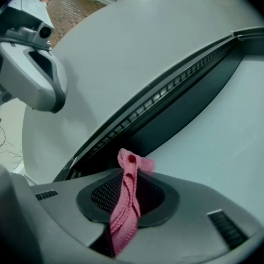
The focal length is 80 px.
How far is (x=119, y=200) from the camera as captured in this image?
88 millimetres

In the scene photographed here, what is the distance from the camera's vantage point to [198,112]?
12.2 cm

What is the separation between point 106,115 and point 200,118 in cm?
20.4

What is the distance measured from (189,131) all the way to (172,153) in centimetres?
4.7

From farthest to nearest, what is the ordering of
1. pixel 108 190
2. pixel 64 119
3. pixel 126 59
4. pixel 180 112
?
pixel 64 119 > pixel 126 59 > pixel 180 112 > pixel 108 190

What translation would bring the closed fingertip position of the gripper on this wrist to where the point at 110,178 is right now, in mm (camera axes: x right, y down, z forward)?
(-15, -1, -30)

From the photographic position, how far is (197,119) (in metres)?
0.12

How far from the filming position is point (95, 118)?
0.19m

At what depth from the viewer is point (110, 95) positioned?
18.0cm

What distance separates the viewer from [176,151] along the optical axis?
11.0 cm

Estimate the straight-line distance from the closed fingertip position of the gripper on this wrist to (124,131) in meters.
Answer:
0.06

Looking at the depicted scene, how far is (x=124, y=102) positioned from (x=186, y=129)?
0.15m

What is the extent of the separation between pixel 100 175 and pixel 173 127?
13.4 centimetres

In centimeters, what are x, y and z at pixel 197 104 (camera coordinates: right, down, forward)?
(12.2, -5.0, 11.6)

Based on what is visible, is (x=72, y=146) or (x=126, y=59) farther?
(x=72, y=146)

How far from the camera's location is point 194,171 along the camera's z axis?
74mm

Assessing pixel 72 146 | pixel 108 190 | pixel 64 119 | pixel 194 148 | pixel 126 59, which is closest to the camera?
pixel 108 190

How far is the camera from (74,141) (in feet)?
0.71

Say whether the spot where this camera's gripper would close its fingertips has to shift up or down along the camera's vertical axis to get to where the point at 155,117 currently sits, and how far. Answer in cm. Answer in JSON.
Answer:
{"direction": "up", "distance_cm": 7.5}

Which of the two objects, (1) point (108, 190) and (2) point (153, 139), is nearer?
(1) point (108, 190)

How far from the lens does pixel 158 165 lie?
11.4 centimetres

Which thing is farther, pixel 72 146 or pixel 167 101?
pixel 72 146

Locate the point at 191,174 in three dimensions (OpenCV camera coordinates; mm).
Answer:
(72, 51, 74)

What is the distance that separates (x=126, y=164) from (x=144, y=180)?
0.118ft

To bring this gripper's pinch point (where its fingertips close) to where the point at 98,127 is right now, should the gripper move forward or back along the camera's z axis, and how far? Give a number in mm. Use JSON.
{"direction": "forward", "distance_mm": 93}

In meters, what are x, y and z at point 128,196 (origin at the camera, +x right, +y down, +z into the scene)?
(-0.005, 0.093, 0.093)

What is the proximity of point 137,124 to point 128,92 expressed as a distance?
10.6cm
